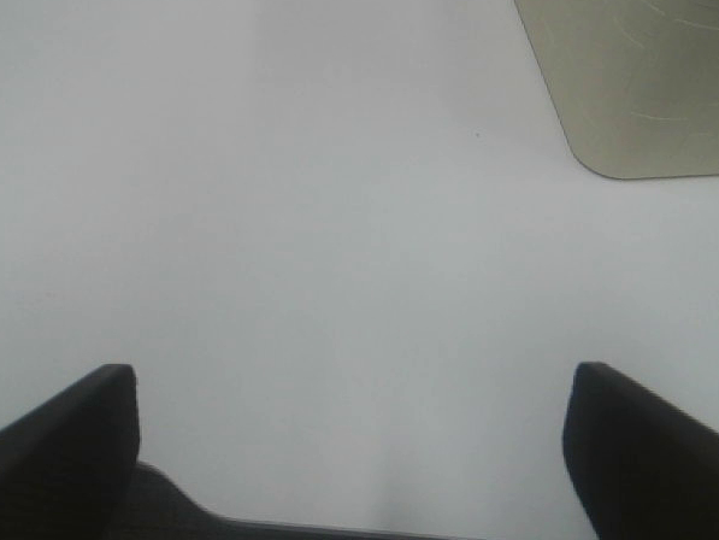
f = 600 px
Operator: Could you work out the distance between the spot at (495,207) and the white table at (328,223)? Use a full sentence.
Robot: The actual distance between the spot at (495,207) and the white table at (328,223) is close to 0.112 meters.
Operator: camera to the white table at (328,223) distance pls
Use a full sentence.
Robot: The camera is separated from the white table at (328,223) by 0.393 meters.
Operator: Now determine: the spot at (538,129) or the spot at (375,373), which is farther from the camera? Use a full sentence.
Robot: Of the spot at (538,129) and the spot at (375,373), the one with the larger depth is the spot at (538,129).
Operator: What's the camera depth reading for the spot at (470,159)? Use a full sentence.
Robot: From the lens, the spot at (470,159) is about 0.422 meters away.
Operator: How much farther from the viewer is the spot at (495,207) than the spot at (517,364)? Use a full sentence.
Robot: With the spot at (517,364) set to zero depth, the spot at (495,207) sits at 0.056 meters.
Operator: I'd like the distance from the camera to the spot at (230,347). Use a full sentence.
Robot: From the lens, the spot at (230,347) is about 0.348 meters away.
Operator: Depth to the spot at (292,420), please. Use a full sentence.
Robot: The camera sees the spot at (292,420) at a depth of 0.327 meters.
